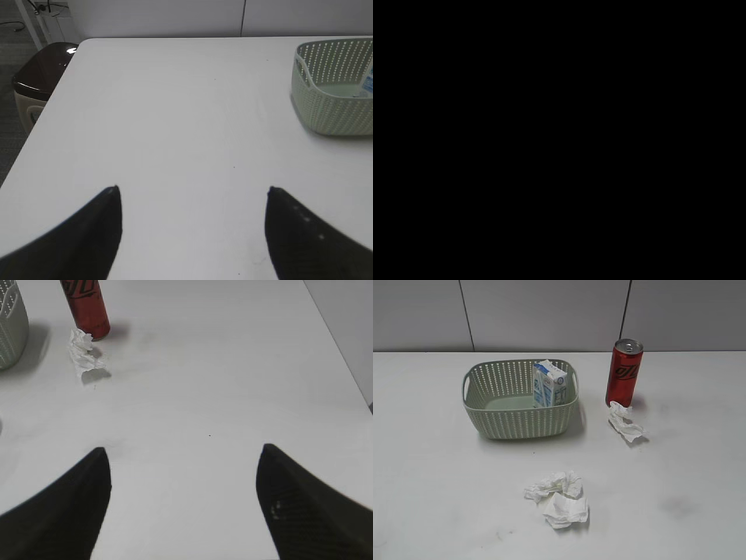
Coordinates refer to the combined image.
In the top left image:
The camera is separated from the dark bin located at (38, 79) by 0.88m.
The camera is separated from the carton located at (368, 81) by 0.53m.
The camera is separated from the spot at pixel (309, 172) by 0.42m.
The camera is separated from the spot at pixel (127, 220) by 0.38m.
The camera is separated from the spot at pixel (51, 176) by 0.43m.
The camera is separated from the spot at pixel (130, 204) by 0.39m.
